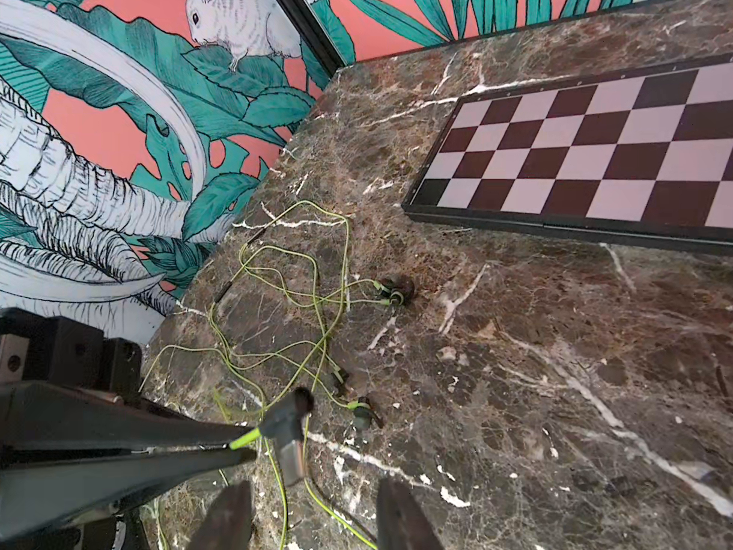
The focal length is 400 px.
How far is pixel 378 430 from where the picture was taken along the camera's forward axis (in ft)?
1.14

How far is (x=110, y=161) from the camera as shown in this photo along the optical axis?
59.0 centimetres

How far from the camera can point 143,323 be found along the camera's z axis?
0.69 metres

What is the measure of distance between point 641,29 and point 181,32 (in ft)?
2.00

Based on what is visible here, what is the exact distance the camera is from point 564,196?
1.102 feet

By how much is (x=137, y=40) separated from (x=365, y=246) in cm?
47.9

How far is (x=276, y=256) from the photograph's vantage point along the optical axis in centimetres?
56.2

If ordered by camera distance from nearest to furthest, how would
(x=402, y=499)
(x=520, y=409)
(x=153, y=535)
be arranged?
(x=402, y=499) → (x=520, y=409) → (x=153, y=535)

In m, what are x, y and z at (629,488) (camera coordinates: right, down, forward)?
(0.145, 0.112, 0.252)

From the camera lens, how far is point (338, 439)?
1.188 feet

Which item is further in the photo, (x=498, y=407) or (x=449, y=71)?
(x=449, y=71)

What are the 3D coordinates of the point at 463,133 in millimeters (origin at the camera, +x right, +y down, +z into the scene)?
(96, -137, 436)

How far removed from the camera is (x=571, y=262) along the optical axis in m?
0.34

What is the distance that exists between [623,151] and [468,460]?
24.0 cm

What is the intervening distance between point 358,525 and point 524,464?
0.426 feet

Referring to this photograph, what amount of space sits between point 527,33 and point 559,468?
17.83 inches

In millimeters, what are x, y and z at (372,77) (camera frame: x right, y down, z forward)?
(5, -303, 670)

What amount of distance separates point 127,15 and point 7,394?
643 mm

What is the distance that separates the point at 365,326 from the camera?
0.41 m

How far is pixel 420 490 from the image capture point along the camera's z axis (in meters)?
0.31

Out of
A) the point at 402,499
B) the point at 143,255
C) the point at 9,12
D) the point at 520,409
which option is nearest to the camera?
the point at 402,499

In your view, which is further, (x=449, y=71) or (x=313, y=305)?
(x=449, y=71)

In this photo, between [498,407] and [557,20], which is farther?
[557,20]
